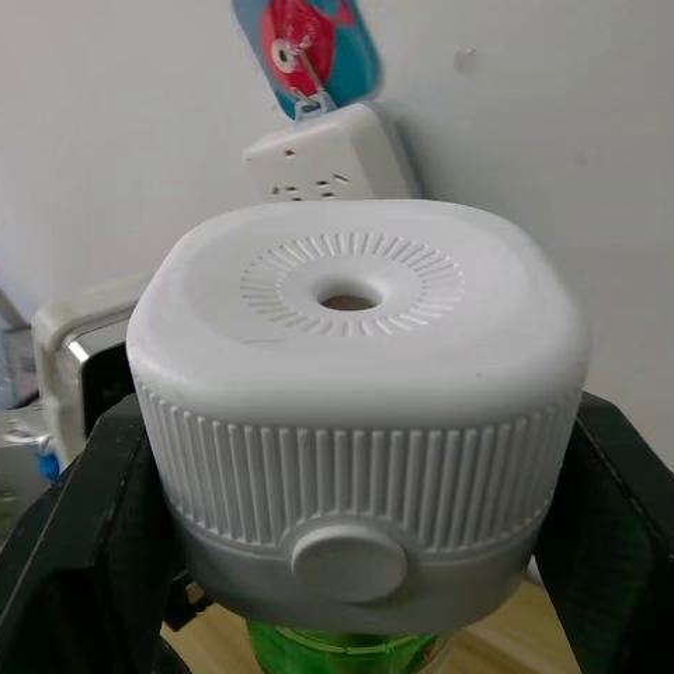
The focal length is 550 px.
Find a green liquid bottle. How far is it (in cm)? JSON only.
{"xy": [285, 652], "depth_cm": 8.3}
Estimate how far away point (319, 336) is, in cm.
6.3
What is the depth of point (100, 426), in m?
0.077
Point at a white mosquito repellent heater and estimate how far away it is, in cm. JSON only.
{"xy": [360, 371], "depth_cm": 5.7}
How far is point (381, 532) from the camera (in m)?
0.062
